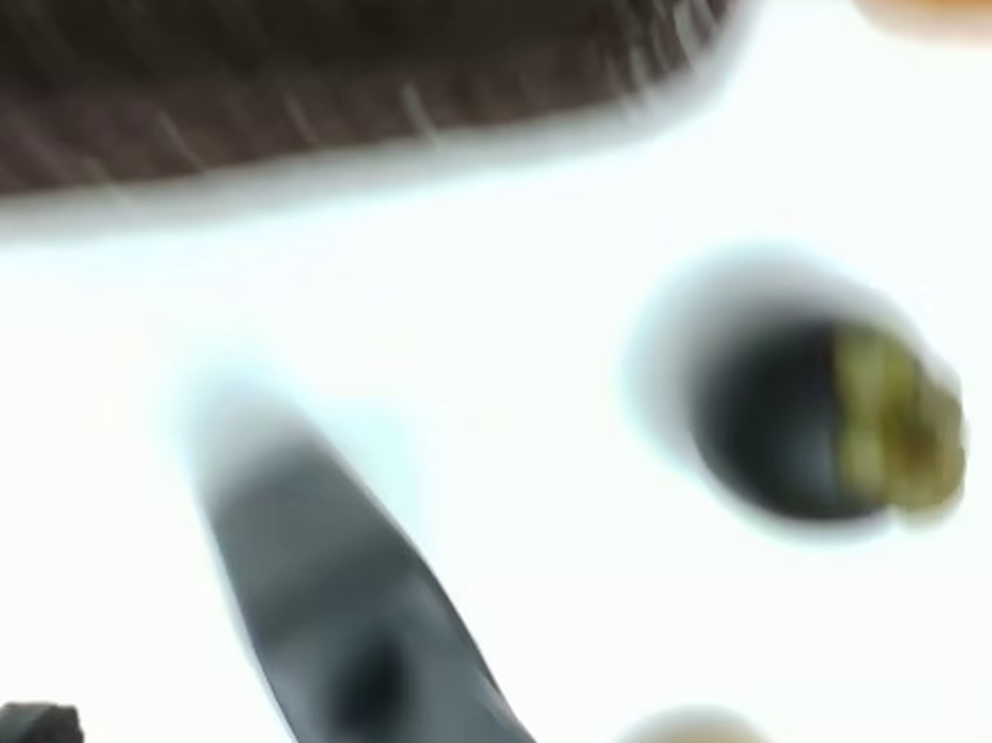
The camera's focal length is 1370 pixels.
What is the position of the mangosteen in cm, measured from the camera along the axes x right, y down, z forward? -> [6.8, 0.3, 31.1]
